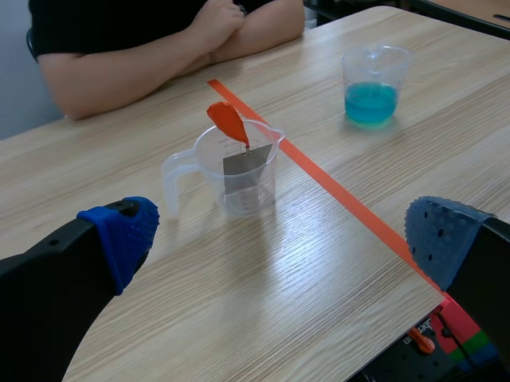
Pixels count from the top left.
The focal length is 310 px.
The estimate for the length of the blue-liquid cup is 4.7 inches.
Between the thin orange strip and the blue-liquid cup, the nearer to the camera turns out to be the thin orange strip.
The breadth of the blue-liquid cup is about 3.1 inches.
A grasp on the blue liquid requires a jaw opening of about 2.9 inches.
